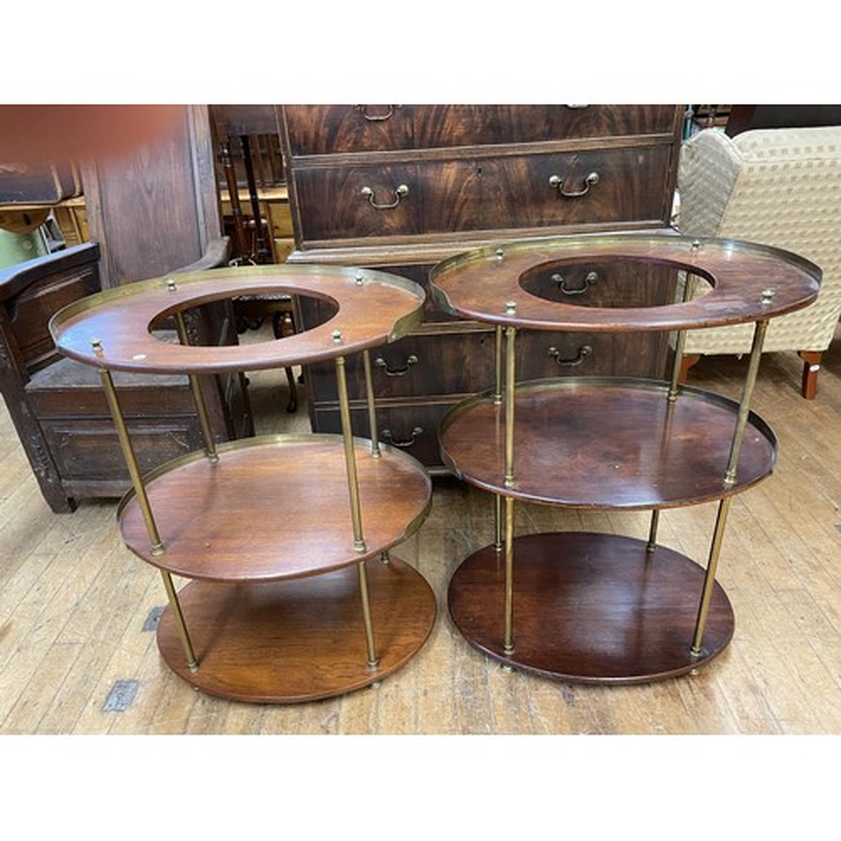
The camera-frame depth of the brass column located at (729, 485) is 68 inches.
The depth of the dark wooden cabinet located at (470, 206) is 83 inches.
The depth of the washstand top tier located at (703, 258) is 71 inches.
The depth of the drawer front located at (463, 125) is 80 inches.
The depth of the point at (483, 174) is 82 inches.
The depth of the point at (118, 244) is 103 inches.
